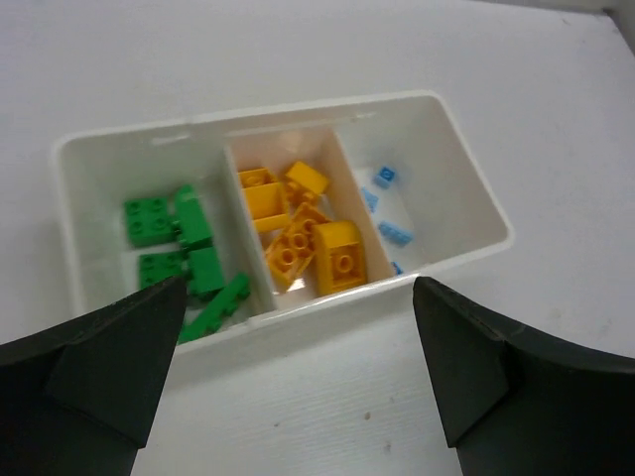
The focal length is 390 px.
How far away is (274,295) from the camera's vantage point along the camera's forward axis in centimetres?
24.2

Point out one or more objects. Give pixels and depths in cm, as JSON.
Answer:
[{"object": "white tray", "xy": [99, 193], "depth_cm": 26.6}]

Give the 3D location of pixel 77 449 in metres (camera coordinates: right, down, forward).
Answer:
(-0.051, 0.044, 0.081)

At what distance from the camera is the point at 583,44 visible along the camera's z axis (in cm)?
57.8

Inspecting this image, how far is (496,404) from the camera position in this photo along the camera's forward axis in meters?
0.083

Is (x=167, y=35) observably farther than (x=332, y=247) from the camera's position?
Yes

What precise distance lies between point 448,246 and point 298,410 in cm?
18.0

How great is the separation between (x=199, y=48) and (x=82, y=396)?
0.390m

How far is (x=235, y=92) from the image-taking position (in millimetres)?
379

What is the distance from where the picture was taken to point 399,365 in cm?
31.8

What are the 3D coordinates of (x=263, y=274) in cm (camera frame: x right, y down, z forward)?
(-3.6, 2.0, 25.1)

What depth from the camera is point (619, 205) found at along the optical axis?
462mm

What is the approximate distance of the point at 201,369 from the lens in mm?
279

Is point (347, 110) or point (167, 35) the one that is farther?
point (167, 35)

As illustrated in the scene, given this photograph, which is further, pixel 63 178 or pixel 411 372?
pixel 411 372

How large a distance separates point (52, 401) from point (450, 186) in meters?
0.299

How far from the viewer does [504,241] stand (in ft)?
0.892

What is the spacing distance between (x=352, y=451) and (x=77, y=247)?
0.229 m
